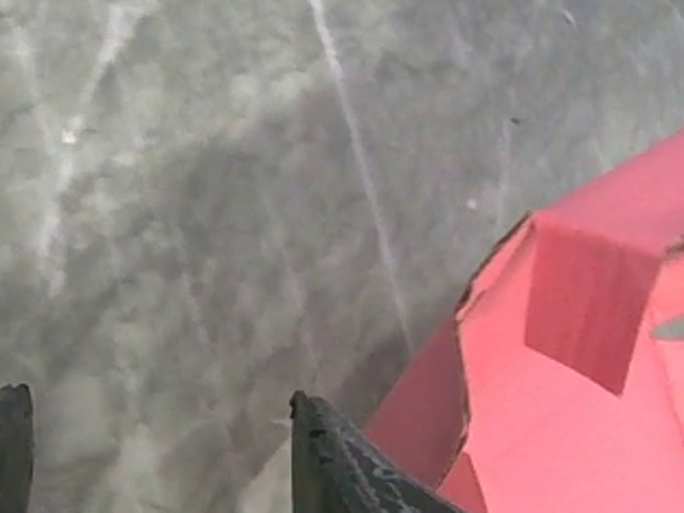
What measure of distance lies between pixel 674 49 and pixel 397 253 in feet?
0.838

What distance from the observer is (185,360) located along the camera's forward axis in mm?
217

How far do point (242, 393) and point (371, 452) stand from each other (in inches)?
4.53

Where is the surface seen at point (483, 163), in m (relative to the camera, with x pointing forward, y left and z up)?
(0.330, -0.046, 0.031)

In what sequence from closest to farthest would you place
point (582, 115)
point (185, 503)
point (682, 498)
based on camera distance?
point (185, 503) < point (682, 498) < point (582, 115)

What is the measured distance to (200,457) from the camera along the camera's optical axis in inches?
8.37

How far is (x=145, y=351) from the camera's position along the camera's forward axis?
210 millimetres

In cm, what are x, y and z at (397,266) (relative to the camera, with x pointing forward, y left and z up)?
(28.2, -1.5, -0.3)

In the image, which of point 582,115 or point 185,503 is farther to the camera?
point 582,115

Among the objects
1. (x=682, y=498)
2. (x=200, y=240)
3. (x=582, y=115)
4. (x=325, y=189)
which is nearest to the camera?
(x=200, y=240)

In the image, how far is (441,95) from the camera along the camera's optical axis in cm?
32.5

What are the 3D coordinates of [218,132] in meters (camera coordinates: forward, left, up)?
(0.246, 0.033, 0.032)

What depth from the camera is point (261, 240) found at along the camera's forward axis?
246 mm

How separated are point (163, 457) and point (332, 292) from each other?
0.074 meters

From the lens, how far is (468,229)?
12.31 inches

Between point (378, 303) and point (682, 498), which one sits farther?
point (682, 498)

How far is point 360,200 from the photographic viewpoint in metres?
0.279

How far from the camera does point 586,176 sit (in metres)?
0.379

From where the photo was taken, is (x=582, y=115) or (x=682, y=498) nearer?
(x=682, y=498)

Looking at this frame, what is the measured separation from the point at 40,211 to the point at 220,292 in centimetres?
5.1

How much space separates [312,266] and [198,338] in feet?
0.153

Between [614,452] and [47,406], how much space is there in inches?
7.88

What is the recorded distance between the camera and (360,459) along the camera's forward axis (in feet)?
0.366
